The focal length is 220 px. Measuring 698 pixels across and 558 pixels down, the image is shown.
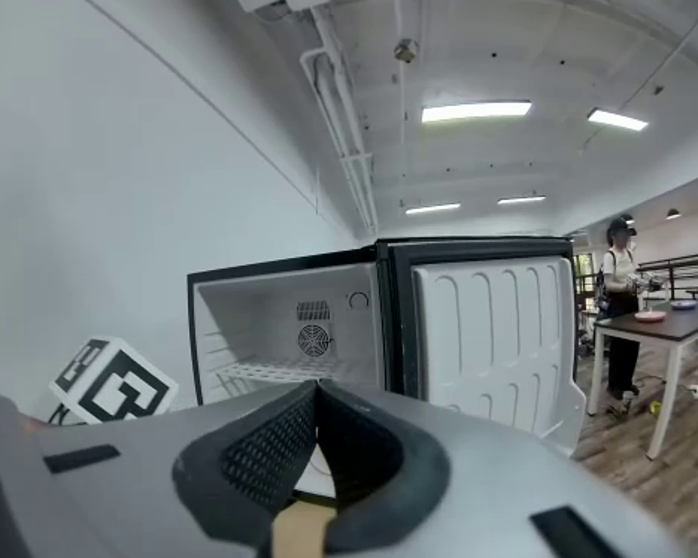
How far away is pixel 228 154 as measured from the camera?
913 mm

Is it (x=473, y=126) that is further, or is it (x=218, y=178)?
(x=473, y=126)

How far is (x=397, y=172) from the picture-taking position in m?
3.99

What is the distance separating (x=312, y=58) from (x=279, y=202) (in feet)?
3.49

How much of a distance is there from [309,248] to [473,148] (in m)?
3.43

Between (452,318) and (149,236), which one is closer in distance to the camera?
(452,318)

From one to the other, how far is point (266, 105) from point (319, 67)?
1.599 ft

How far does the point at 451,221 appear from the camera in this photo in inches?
188.75

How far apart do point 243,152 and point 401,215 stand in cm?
424.8

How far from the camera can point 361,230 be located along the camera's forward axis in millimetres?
4740

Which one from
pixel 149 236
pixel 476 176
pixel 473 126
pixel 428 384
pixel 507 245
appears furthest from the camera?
pixel 476 176

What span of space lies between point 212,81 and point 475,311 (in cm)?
136.4

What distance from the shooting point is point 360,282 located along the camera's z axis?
1.688 feet

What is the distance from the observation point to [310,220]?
6.902 ft

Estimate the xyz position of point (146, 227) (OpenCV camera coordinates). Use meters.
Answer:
(-0.606, -0.151, 0.513)

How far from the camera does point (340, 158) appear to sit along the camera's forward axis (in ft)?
7.72

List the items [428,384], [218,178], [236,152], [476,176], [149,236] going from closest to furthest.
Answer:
[428,384], [149,236], [218,178], [236,152], [476,176]

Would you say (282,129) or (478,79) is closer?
(282,129)

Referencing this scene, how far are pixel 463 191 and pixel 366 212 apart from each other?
7.571ft

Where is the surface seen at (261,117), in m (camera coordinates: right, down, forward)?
(-0.562, -1.085, 1.223)

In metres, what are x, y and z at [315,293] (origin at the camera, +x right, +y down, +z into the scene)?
(-0.081, 0.035, 0.540)

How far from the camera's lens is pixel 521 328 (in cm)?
30.3

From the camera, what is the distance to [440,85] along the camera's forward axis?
2.04 metres
